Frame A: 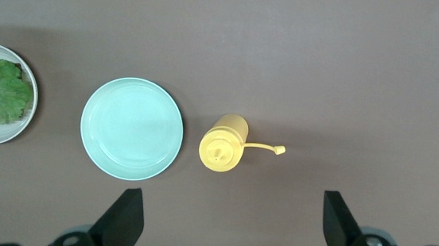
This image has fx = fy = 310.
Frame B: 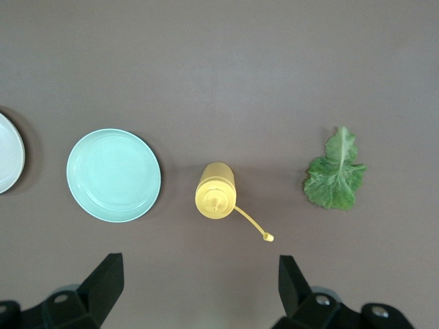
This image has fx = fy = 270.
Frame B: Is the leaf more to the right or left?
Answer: right
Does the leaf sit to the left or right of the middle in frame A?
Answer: left
